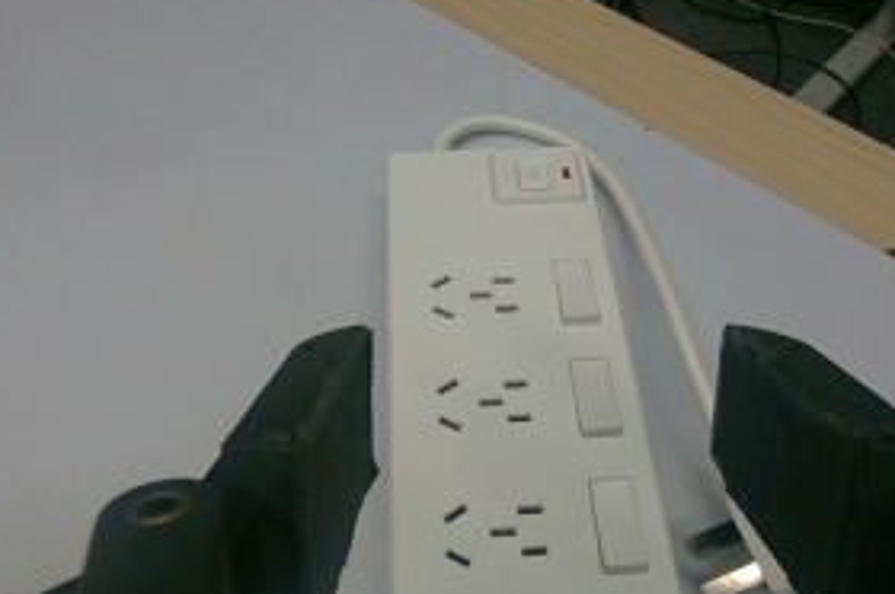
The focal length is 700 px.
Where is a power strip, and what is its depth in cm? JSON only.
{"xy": [535, 589], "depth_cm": 20.3}
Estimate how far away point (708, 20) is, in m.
1.42
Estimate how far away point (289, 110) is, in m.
0.34
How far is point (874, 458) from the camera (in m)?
0.07
